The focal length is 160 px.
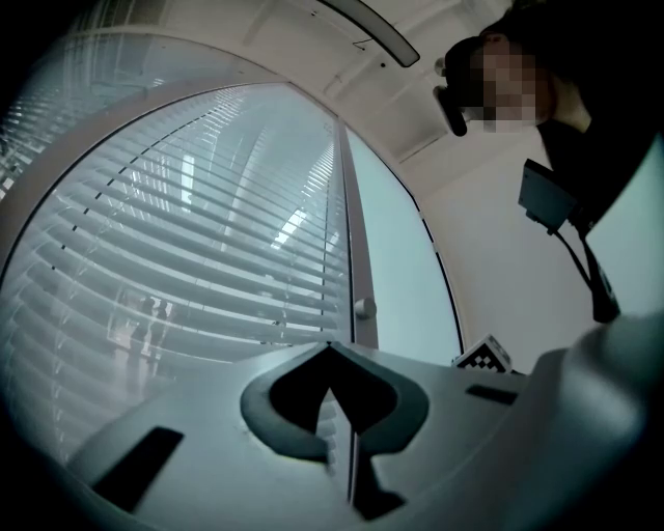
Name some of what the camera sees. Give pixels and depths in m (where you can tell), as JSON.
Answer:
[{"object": "white ceiling", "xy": [310, 43]}, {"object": "blinds", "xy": [187, 240], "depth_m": 0.130}]

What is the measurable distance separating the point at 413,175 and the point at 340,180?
2004 mm

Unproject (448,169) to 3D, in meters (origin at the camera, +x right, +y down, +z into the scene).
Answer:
(1.311, -1.068, 1.343)

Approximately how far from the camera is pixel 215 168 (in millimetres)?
160

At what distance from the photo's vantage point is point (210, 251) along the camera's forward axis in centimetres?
14.0

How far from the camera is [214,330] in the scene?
12.6 cm

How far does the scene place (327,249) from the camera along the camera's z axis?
9.17 inches

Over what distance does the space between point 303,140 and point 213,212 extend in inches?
13.35

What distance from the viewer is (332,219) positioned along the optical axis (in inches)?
10.68

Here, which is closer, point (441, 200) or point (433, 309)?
point (433, 309)

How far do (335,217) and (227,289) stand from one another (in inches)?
8.21

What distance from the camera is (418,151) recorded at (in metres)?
1.795

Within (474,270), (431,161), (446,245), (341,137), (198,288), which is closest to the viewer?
(198,288)

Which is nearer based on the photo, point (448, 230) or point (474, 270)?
point (474, 270)

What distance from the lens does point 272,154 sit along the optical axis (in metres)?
0.250

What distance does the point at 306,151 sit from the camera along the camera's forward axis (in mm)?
328

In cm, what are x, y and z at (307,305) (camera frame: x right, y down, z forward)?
(-2.7, 4.7, 17.5)

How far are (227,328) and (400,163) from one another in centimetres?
270.2
